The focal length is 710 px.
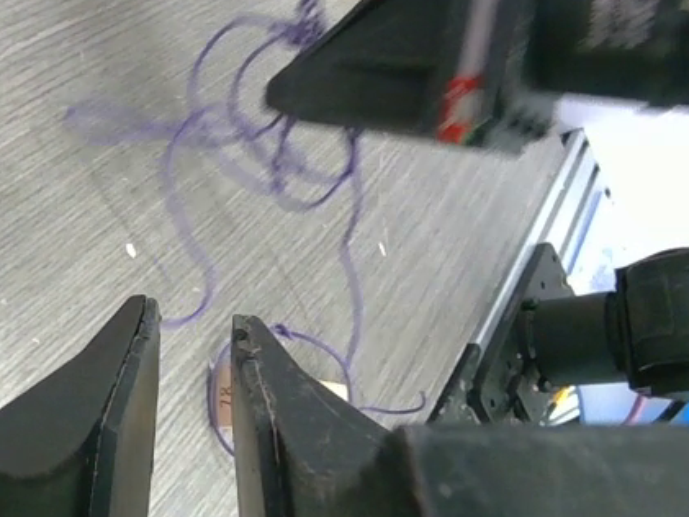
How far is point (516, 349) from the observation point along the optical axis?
0.53 m

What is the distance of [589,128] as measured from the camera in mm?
786

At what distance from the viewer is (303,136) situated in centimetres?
39.0

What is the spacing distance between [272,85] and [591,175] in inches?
22.09

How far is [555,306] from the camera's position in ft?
1.74

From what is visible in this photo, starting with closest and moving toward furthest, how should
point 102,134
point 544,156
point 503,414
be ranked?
point 102,134, point 503,414, point 544,156

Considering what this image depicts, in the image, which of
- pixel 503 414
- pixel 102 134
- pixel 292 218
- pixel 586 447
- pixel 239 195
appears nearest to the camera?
pixel 586 447

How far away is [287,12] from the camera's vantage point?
403 millimetres

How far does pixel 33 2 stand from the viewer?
0.858 feet

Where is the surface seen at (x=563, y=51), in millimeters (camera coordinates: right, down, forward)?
(65, -63, 230)

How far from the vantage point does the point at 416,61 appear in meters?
0.26

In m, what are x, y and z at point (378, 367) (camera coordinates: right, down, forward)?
(0.017, 0.060, 0.404)

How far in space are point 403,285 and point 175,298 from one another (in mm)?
182

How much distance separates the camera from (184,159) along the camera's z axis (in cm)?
31.4

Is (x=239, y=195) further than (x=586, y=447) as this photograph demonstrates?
Yes

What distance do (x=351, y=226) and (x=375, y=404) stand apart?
99 millimetres

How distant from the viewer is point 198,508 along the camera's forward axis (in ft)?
0.93

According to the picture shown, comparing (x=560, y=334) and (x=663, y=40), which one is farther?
(x=560, y=334)

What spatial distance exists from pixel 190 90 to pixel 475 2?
0.15 m

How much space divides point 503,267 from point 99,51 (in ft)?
1.20

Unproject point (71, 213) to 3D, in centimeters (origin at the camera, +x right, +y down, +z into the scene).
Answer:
(-10.5, -1.7, 25.9)

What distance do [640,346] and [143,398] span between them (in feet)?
1.38

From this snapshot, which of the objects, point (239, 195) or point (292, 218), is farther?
point (292, 218)
